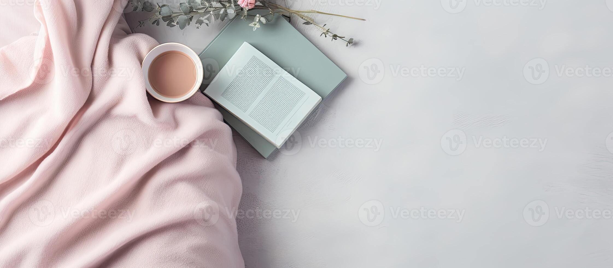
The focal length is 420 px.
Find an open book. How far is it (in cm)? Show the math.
Position in the image: (262, 95)
Edges: (222, 68), (303, 121)
Apparent span = √((303 − 222)² + (121 − 68)²) = 97 px
Actual span ≈ 15.3 cm
Depth = focal length × actual span ÷ apparent span = 420 × 15.3 ÷ 97 = 66.2 cm
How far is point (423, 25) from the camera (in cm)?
71.2
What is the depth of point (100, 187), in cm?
53.6
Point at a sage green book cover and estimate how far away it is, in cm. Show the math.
Position in the image: (277, 51)
Edges: (200, 56), (346, 75)
Apparent span = √((346 − 200)² + (75 − 56)²) = 147 px
Actual span ≈ 23.9 cm
Depth = focal length × actual span ÷ apparent span = 420 × 23.9 ÷ 147 = 68.3 cm
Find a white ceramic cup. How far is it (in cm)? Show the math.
Position in the image: (167, 49)
Edges: (143, 59), (202, 81)
Apparent span = √((202 − 143)² + (81 − 59)²) = 63 px
Actual span ≈ 8.8 cm
Depth = focal length × actual span ÷ apparent span = 420 × 8.8 ÷ 63 = 58.7 cm
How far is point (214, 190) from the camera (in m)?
0.576
